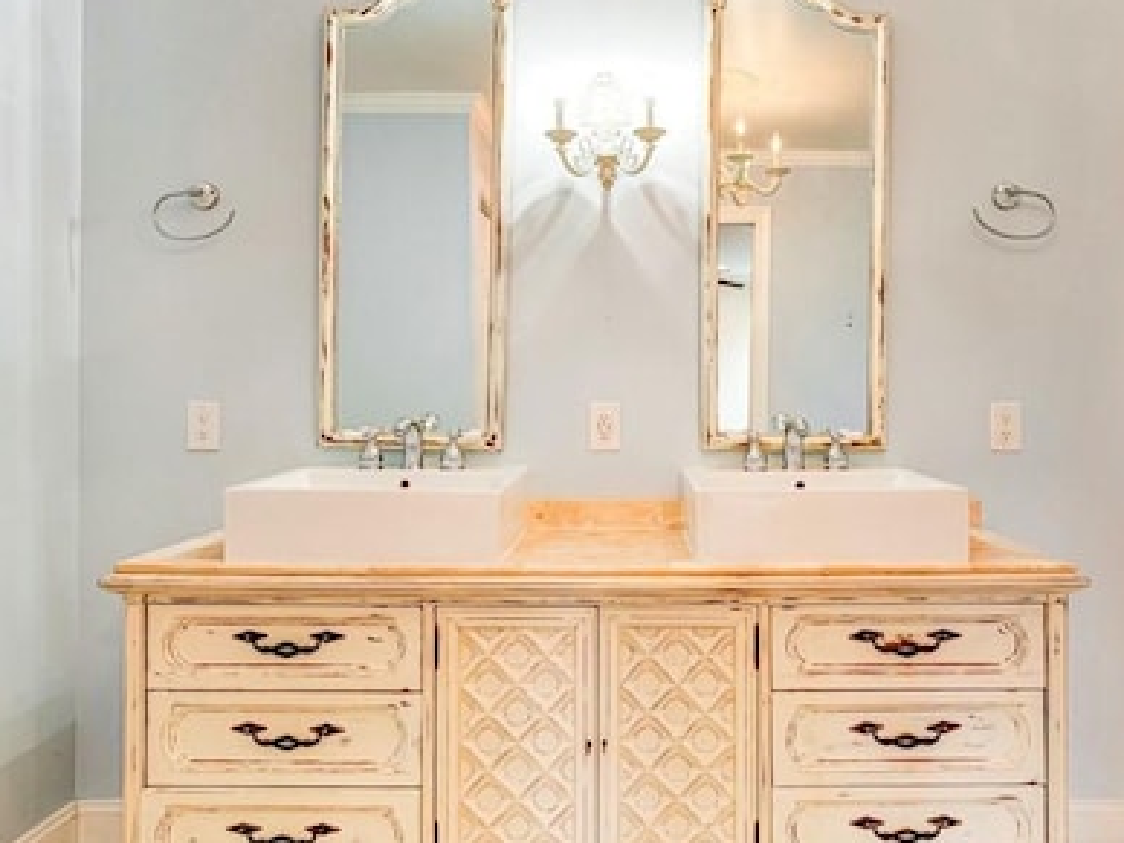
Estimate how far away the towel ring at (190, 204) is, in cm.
216.2
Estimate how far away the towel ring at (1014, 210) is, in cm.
218.4
